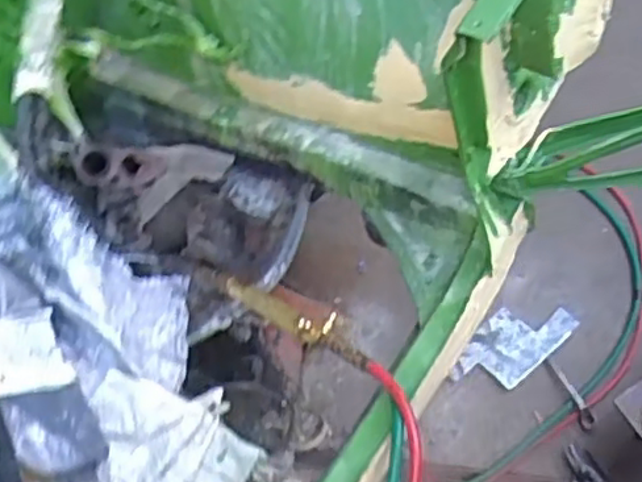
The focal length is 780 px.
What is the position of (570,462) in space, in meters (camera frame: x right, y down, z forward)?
(0.464, 0.414, 1.413)

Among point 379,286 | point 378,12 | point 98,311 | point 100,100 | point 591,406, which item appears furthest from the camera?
point 379,286

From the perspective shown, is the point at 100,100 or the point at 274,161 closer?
the point at 274,161

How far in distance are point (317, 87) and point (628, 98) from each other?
3.957ft

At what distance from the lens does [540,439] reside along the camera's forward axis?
1.449m

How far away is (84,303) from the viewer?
1.041 metres

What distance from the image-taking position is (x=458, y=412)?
1.490 m

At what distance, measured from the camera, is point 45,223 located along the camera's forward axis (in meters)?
1.035

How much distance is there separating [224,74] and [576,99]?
3.784 ft

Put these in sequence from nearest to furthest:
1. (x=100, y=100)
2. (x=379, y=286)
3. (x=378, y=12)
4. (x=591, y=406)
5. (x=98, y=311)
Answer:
(x=378, y=12) < (x=98, y=311) < (x=100, y=100) < (x=591, y=406) < (x=379, y=286)

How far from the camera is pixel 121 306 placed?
3.548 ft

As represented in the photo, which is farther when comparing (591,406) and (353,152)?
(591,406)

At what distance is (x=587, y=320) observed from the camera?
1555mm

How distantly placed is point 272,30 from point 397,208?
11.06 inches

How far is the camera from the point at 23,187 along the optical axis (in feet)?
3.412

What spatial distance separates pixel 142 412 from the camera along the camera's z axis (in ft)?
3.436

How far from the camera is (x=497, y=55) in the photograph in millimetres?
772

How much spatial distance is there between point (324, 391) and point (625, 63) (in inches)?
43.50

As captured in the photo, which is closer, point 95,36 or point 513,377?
point 95,36

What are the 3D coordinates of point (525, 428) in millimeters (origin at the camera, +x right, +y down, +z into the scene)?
(392, 360, 1464)

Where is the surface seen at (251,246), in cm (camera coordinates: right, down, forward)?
(-9.4, 0.8, 111.8)

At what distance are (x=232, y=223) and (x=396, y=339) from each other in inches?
24.17

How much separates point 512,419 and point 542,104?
29.86 inches
